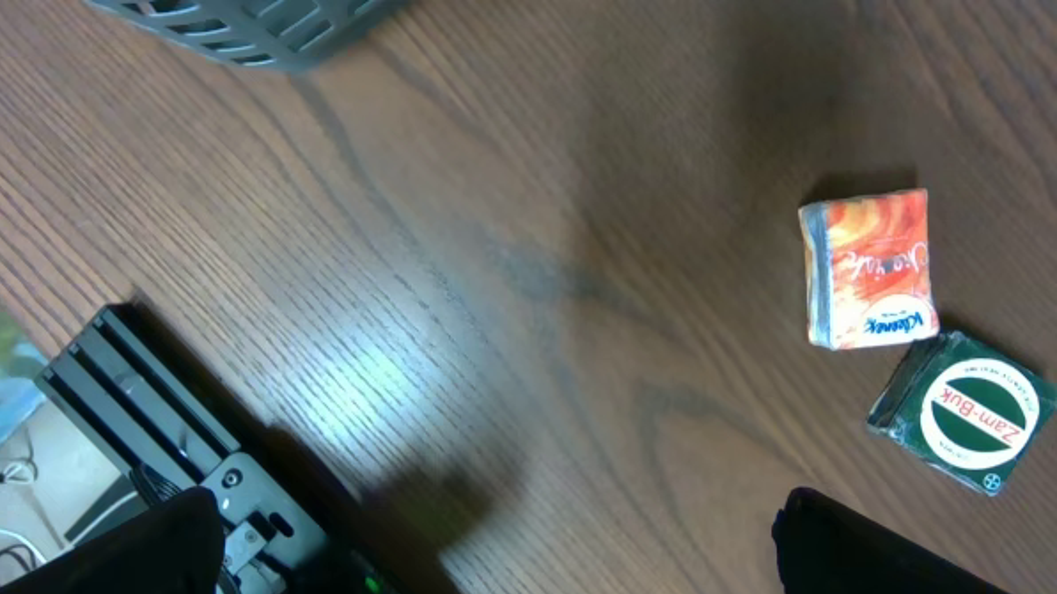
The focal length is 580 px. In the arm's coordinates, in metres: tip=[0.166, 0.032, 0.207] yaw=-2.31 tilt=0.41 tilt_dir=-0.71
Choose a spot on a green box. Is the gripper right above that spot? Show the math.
Green box: pixel (963, 406)
Where the gripper would land: (496, 362)
Offset right in the image: about 0.232 m
Offset up in the image: about -0.016 m
Image right, in the arm's axes = (cos(yaw), sin(yaw)) = (cos(-2.31), sin(-2.31)) = (-0.674, -0.739)
Image up, in the arm's axes = (-sin(yaw), cos(yaw)) = (0.739, -0.674)
Move = offset right * image right + offset up * image up = 0.232 * (-0.674, -0.739) + (-0.016) * (0.739, -0.674) = (-0.168, -0.161) m
Target = tip + move = (0.166, 0.032) + (-0.168, -0.161) = (-0.002, -0.129) m
Length of the move = sqrt((-0.168)^2 + (-0.161)^2) = 0.233 m
Lined up (within 0.02 m)? 0.233 >= 0.02, so no
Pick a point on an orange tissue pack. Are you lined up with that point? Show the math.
Orange tissue pack: pixel (866, 231)
Where the gripper would land: (496, 362)
Offset right in the image: about 0.175 m
Offset up in the image: about 0.069 m
Image right, in the arm's axes = (cos(yaw), sin(yaw)) = (cos(-2.31), sin(-2.31)) = (-0.674, -0.739)
Image up, in the arm's axes = (-sin(yaw), cos(yaw)) = (0.739, -0.674)
Move = offset right * image right + offset up * image up = 0.175 * (-0.674, -0.739) + 0.069 * (0.739, -0.674) = (-0.067, -0.176) m
Target = tip + move = (0.166, 0.032) + (-0.067, -0.176) = (0.099, -0.144) m
Length of the move = sqrt((-0.067)^2 + (-0.176)^2) = 0.188 m
Lined up (within 0.02 m)? 0.188 >= 0.02, so no
